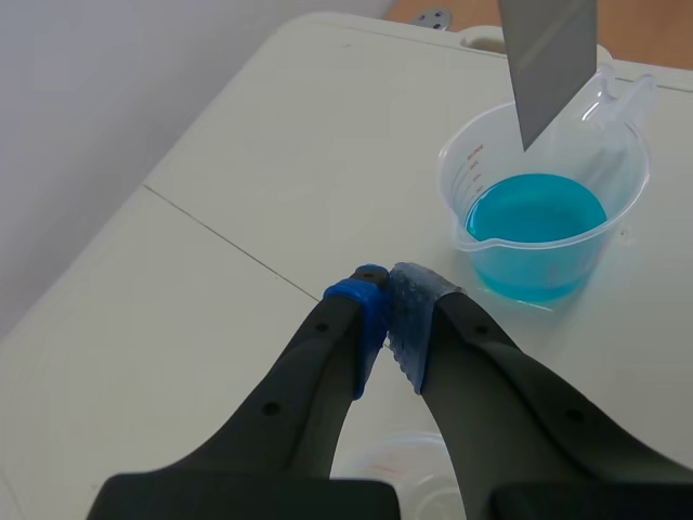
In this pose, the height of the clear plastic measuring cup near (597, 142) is nine centimetres.
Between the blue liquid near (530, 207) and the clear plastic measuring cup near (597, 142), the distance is five centimetres.
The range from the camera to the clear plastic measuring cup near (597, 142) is twenty-three centimetres.
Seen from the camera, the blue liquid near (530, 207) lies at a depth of twenty-seven centimetres.
